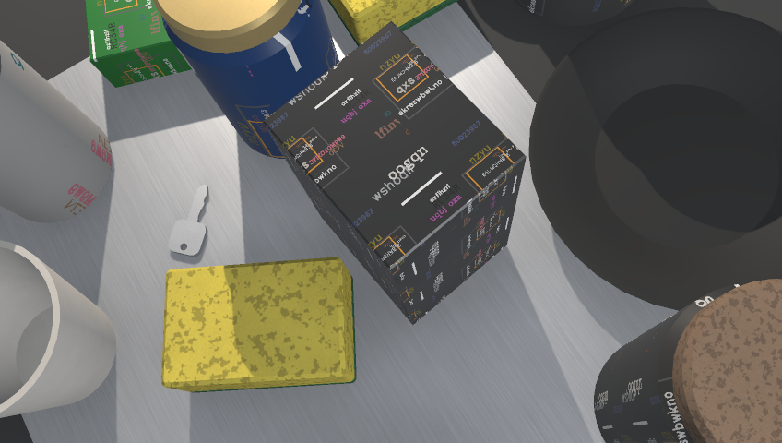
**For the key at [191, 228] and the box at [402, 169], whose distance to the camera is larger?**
The key.

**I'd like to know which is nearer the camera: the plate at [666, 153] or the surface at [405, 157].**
The surface at [405, 157].

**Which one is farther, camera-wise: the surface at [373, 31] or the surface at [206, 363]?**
The surface at [373, 31].

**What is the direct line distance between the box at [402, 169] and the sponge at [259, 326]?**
11.9 centimetres.

